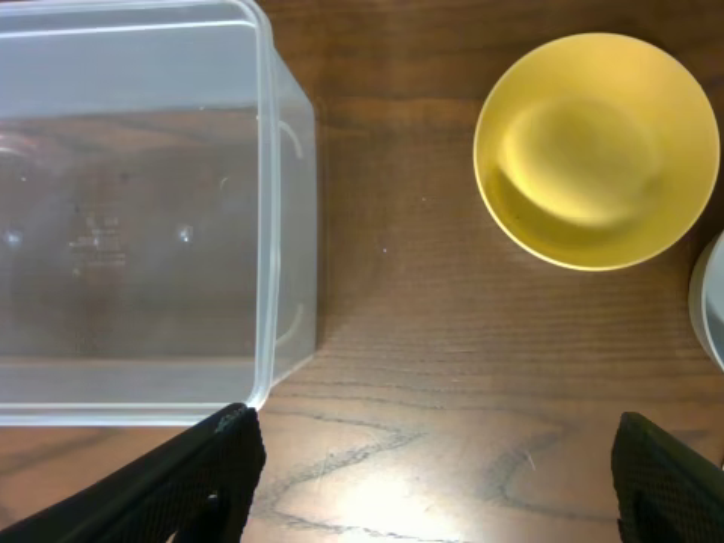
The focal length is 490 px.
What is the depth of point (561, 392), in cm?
28.1
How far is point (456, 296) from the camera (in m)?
0.289
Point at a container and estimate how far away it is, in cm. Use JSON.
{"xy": [134, 171], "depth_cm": 31.1}
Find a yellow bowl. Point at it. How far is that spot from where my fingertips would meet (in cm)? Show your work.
Where the fingertips would meet: pixel (429, 448), depth ≈ 9.5 cm
Yellow bowl: pixel (596, 134), depth ≈ 28.4 cm
Ahead = object depth - fingertip depth = 28.4 - 9.5 = 18.9 cm
Right of the fingertips ≈ 9.7 cm
Down from the fingertips ≈ -11.3 cm
Total distance = √(ahead² + right² + down²) = √(18.9² + 9.7² + (-11.3)²) = 24.1 cm
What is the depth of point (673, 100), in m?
0.253
